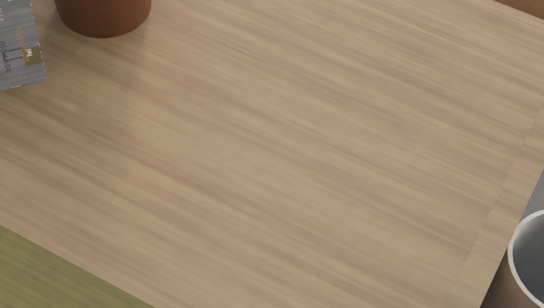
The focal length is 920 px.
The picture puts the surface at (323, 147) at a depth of 41 cm.
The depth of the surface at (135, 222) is 38 cm.
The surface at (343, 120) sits 42 cm from the camera.
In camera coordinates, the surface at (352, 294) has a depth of 37 cm.
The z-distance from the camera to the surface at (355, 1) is 47 cm.
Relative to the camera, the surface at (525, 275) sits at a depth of 67 cm.
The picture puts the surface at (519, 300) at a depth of 57 cm.
